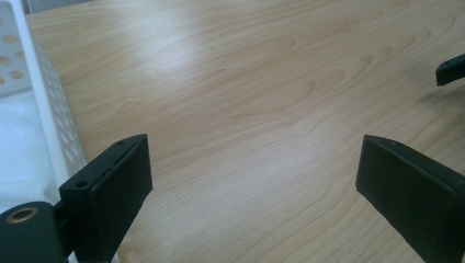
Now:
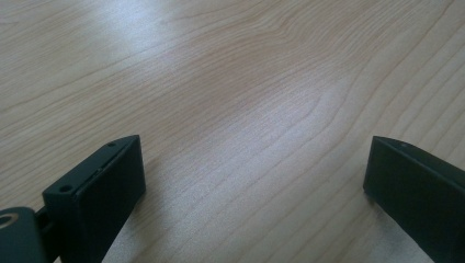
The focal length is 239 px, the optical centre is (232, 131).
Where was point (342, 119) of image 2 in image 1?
[343, 205]
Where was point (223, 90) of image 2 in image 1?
[271, 173]
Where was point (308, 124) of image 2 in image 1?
[322, 204]
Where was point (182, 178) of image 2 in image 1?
[245, 228]
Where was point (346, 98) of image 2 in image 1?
[346, 190]
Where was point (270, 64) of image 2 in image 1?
[301, 158]
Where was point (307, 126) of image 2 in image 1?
[321, 206]
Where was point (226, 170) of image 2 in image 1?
[271, 227]
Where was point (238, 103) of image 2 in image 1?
[280, 184]
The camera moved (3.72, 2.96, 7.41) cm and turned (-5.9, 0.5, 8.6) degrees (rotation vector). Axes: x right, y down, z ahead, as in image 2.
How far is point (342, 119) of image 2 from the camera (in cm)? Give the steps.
Same point in image 1: (343, 205)
Lens distortion: small
Corrected for the turn = (343, 205) rotated by (5.9, -0.5, -8.6) degrees = (346, 162)
Shift in y = 162 - 119 = 43 px
Pixels from centre = 162 - 131 = 31 px
Depth = (focal length · move down - pixels from centre · move ahead) / shift = (239 · 2.96 - 31 · 7.41) / 43 = (707.44 - 229.71) / 43 = 477.73 / 43 = 11.1 cm
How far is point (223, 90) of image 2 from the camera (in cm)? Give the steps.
Same point in image 1: (271, 173)
Lens distortion: small
Corrected for the turn = (271, 173) rotated by (5.9, -0.5, -8.6) degrees = (272, 142)
Shift in y = 142 - 90 = 52 px
Pixels from centre = 142 - 131 = 11 px
Depth = (focal length · move down - pixels from centre · move ahead) / shift = (239 · 2.96 - 11 · 7.41) / 52 = (707.44 - 81.51) / 52 = 625.93 / 52 = 12.0 cm
